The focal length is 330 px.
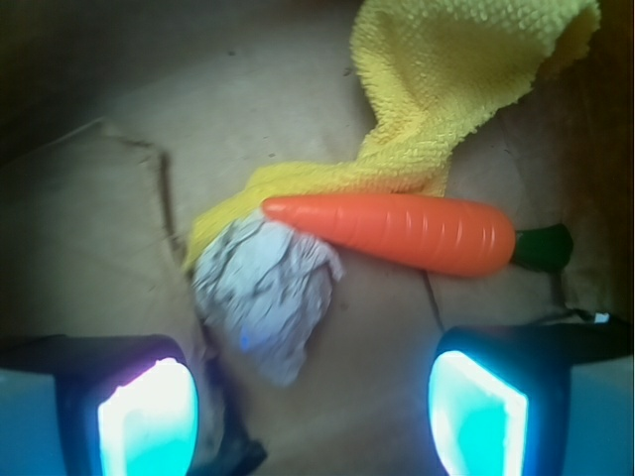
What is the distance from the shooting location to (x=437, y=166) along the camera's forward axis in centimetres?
11.4

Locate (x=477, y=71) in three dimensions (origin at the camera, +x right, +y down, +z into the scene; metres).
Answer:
(0.053, -0.051, 0.094)

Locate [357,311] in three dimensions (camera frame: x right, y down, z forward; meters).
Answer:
(0.025, 0.031, 0.144)

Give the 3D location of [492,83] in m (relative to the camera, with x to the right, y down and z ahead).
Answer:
(0.058, -0.048, 0.095)

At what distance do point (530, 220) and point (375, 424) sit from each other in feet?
0.372

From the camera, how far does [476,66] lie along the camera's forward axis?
9.3cm

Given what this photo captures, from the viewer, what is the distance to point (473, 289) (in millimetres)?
143

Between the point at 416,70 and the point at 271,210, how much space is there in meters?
0.067

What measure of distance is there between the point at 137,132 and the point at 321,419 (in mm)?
149

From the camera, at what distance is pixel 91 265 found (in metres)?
0.138

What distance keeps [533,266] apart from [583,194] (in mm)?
36

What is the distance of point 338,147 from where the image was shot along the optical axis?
0.141 meters

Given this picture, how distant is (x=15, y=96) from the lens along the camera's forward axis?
12.4cm

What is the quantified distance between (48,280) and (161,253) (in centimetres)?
5.3

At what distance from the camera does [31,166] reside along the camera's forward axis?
0.449 ft

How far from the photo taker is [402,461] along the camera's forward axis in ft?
0.461

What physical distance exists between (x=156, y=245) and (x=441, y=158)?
11.8 cm

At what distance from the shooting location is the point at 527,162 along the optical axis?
13.8 centimetres
